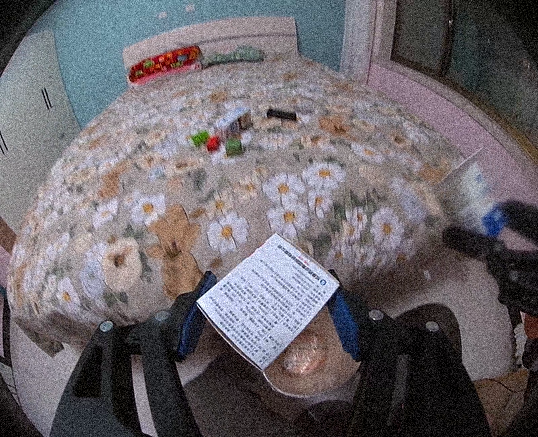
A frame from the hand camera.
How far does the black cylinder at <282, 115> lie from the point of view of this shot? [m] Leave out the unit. 0.529
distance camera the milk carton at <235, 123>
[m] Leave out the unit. 0.465
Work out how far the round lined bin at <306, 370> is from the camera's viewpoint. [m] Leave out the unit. 0.575
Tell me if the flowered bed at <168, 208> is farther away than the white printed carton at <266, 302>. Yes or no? Yes
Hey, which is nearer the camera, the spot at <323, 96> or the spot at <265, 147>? spot at <265, 147>
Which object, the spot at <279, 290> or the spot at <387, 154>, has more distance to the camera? spot at <387, 154>
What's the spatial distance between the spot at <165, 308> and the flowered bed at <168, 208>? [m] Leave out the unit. 0.172
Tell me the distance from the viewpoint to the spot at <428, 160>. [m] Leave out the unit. 0.436
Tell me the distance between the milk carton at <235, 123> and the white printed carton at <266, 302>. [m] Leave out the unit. 0.483
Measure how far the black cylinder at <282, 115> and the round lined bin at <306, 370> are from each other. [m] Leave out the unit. 0.822
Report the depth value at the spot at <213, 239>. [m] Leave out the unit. 0.292
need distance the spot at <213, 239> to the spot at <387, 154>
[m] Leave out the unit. 0.429
